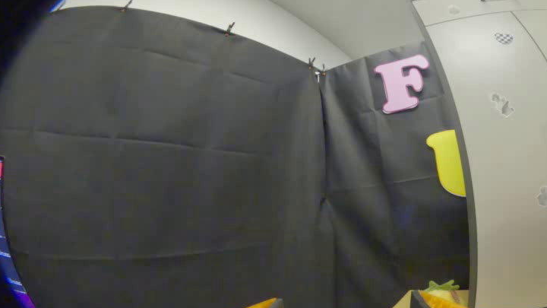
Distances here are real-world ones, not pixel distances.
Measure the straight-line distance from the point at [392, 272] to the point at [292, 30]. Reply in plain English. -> As the crow flies, the point at [392, 272] to the point at [292, 30] is 212.4 centimeters.
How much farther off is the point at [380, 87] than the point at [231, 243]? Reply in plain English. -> Seen from the camera, the point at [380, 87] lies further off than the point at [231, 243] by about 35.3 centimeters.
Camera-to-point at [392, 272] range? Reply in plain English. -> By my estimate, the point at [392, 272] is 91.5 centimeters from the camera.
